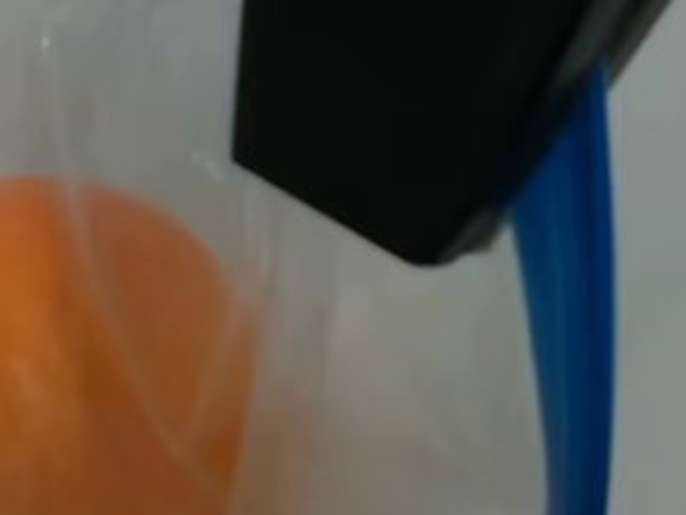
1. Find the bag and give the pixel. Write 'None' for anything that's not in the picture.
(319, 412)
2. Tell me the distance between the camera and the surface at (118, 105). Give it in meters. No need to be exact. Digits only.
0.29
3. Locate a round orange with one point. Write 'None' for anything that's not in the picture.
(5, 402)
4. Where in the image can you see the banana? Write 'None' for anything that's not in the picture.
None
